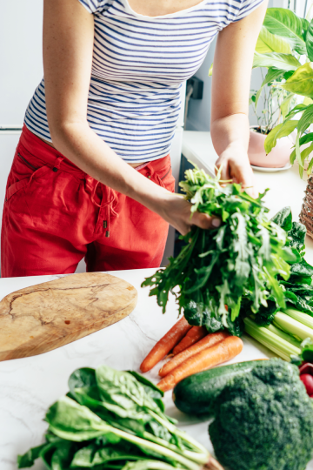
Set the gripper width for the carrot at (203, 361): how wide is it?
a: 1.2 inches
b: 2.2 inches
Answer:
a
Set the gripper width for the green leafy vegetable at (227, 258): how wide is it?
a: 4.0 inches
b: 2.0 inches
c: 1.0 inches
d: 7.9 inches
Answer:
d
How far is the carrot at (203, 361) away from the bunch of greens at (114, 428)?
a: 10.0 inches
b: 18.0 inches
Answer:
a
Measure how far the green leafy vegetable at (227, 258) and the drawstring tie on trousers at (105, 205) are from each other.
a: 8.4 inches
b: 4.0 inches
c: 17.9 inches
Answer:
c
